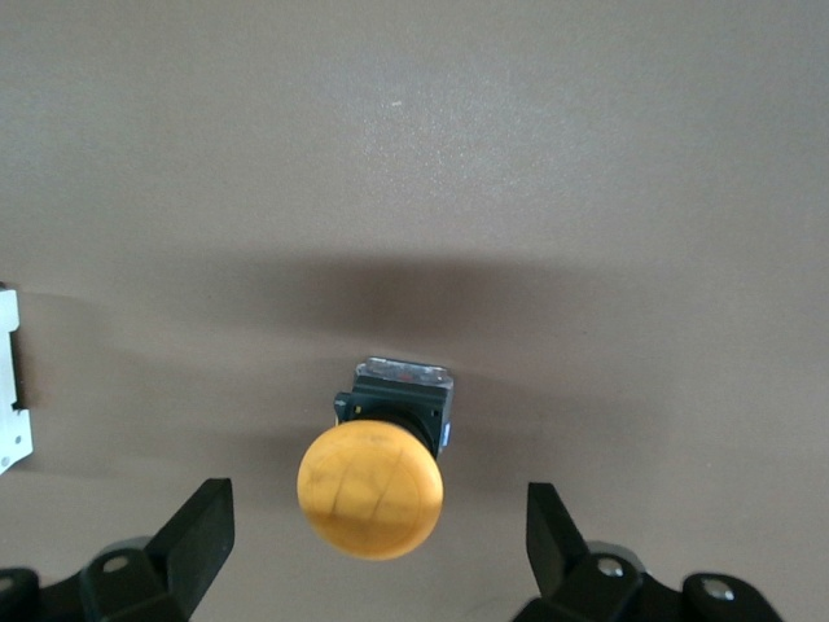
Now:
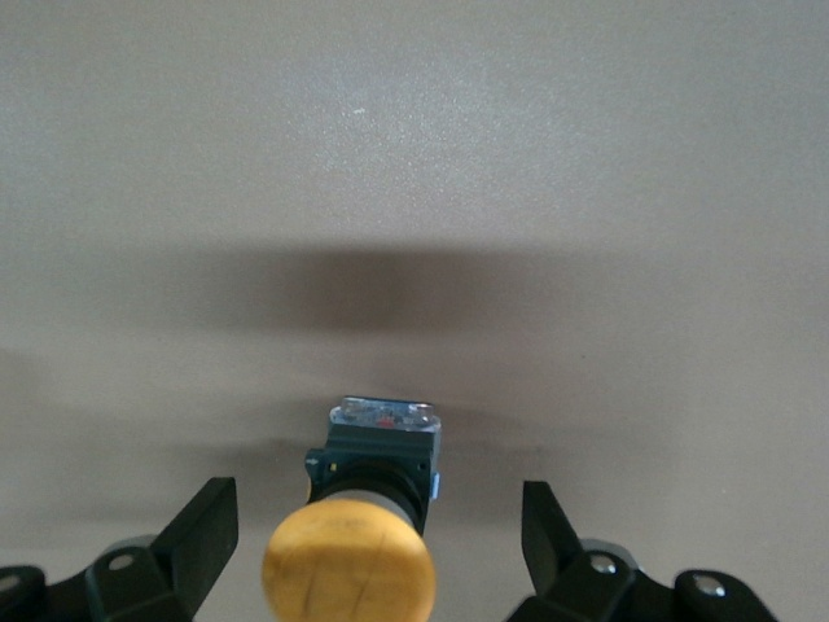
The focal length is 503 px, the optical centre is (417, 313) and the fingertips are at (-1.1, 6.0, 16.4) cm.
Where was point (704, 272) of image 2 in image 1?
[698, 262]
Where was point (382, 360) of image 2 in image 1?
[403, 338]
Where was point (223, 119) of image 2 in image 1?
[278, 106]
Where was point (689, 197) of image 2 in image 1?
[688, 193]
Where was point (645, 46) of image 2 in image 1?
[653, 55]
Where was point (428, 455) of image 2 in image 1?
[441, 405]
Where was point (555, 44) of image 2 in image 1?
[572, 52]
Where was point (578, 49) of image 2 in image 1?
[593, 57]
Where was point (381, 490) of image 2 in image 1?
[401, 423]
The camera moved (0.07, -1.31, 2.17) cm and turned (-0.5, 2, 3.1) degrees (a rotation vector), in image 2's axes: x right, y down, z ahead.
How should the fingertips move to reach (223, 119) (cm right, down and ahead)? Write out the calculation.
Match in image 1: (278, 106)
Lens distortion: small
With the camera's turn undone = (278, 106) rotated by (0.5, -2, -3.1) degrees = (247, 107)
Parallax in x = 247 - 223 = 24 px
Pixels from centre = 247 - 417 = -170 px
Depth = (focal length * move right - pixels from centre * move ahead) / parallax = (503 * 0.07 - (-170) * 2.17) / 24 = (35.21 - (-368.9)) / 24 = 404.11 / 24 = 16.8 cm
Right of the camera = (x - centre x) * depth / focal length = (223 - 417) * 16.8 / 503 = -6.5 cm
Down from the camera = (y - centre y) * depth / focal length = (119 - 313) * 16.8 / 503 = -6.5 cm
Offset = (right, down, depth) - fingertips = (-6.5, -6.5, 16.8) - (-1.1, 6.0, 16.4) = (-5.4, -12.5, 0.4) cm
Between the fingers? no
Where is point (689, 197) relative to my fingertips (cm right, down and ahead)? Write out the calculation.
Match in image 1: (688, 193)
Lens distortion: small
With the camera's turn undone = (688, 193) rotated by (0.5, -2, -3.1) degrees = (659, 177)
Parallax in x = 659 - 689 = -30 px
Pixels from centre = 659 - 417 = 242 px
Depth = (focal length * move right - pixels from centre * move ahead) / parallax = (503 * 0.07 - 242 * 2.17) / (-30) = (35.21 - 525.14) / (-30) = -489.93 / (-30) = 16.3 cm
Right of the camera = (x - centre x) * depth / focal length = (689 - 417) * 16.3 / 503 = 8.8 cm
Down from the camera = (y - centre y) * depth / focal length = (197 - 313) * 16.3 / 503 = -3.8 cm
Offset = (right, down, depth) - fingertips = (8.8, -3.8, 16.3) - (-1.1, 6.0, 16.4) = (9.9, -9.8, -0.1) cm
Between the fingers? no
